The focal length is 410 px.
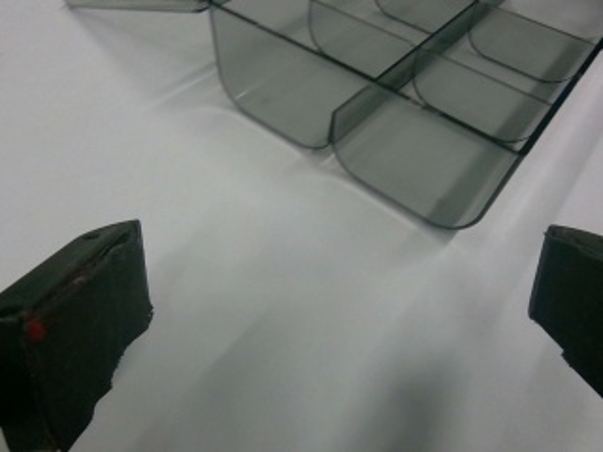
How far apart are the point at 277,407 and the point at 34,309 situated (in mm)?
72

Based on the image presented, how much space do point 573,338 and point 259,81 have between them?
13.1 cm

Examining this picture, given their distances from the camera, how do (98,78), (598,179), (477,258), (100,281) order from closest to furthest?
1. (100,281)
2. (477,258)
3. (598,179)
4. (98,78)

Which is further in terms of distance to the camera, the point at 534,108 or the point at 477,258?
the point at 534,108

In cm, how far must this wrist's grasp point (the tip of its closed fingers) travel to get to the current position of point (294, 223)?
3.6

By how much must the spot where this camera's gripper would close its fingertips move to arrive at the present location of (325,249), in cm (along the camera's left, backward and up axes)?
(0.2, -2.7, -0.2)

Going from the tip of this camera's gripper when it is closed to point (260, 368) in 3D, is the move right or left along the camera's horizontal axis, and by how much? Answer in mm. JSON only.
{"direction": "left", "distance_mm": 22}

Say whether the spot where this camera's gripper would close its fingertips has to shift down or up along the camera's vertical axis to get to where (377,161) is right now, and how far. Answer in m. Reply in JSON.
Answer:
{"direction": "up", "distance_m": 0.029}

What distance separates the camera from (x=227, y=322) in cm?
12.3

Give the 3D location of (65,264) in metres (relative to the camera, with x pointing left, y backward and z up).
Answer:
(0.040, -0.068, -0.007)

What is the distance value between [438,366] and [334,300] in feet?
0.116

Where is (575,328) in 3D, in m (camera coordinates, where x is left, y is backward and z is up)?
(-0.053, -0.079, -0.020)

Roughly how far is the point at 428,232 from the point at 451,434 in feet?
0.215

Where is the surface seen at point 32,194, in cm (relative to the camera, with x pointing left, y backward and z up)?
(9.8, -14.7, 1.1)

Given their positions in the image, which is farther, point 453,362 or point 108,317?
point 453,362

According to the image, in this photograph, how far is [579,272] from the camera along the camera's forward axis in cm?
7.7

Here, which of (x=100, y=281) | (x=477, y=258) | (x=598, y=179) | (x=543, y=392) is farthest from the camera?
(x=598, y=179)

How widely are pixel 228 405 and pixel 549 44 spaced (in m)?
0.248

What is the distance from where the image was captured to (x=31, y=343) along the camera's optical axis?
5.6 cm

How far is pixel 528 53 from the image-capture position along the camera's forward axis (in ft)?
0.718

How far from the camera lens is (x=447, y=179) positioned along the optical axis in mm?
128

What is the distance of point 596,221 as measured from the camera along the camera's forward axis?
6.02 inches

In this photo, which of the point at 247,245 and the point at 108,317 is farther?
the point at 247,245

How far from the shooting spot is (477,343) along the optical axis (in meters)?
0.122

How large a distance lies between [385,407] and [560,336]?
0.049 metres

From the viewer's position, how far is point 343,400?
0.111 m

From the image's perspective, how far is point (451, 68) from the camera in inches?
8.04
